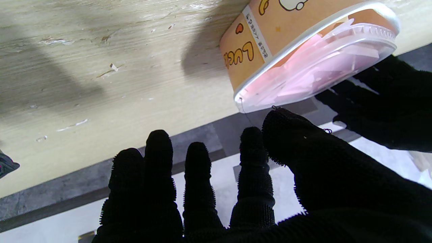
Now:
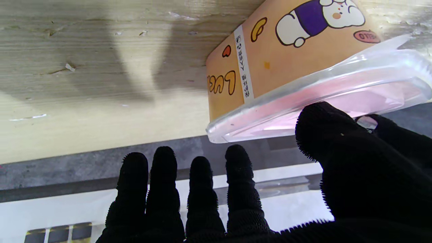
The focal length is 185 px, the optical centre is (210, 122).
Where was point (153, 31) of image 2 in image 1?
[178, 23]
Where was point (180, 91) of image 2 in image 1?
[196, 76]
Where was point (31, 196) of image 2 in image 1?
[74, 206]
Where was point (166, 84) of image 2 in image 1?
[185, 70]
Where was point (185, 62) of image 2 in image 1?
[201, 47]
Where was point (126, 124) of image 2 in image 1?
[150, 119]
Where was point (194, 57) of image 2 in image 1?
[208, 40]
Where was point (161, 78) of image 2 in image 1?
[182, 66]
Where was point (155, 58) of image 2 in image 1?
[178, 47]
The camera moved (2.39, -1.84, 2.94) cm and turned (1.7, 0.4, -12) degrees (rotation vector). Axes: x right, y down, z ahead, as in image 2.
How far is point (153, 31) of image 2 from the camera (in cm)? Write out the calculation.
Match in image 1: (178, 23)
Lens distortion: small
With the camera's turn undone = (178, 23) rotated by (-1.7, -0.4, 12) degrees = (198, 25)
Parallax in x = 198 - 153 = 45 px
Pixels from centre = 198 - 210 = -12 px
Depth = (focal length * move right - pixels from centre * move ahead) / parallax = (185 * 2.39 - (-12) * 2.94) / 45 = (442.15 - (-35.28)) / 45 = 477.43 / 45 = 10.6 cm
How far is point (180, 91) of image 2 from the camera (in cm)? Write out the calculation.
Match in image 1: (196, 76)
Lens distortion: small
With the camera's turn undone = (196, 76) rotated by (-1.7, -0.4, 12) degrees = (204, 80)
Parallax in x = 204 - 180 = 24 px
Pixels from centre = 204 - 210 = -6 px
Depth = (focal length * move right - pixels from centre * move ahead) / parallax = (185 * 2.39 - (-6) * 2.94) / 24 = (442.15 - (-17.64)) / 24 = 459.79 / 24 = 19.2 cm
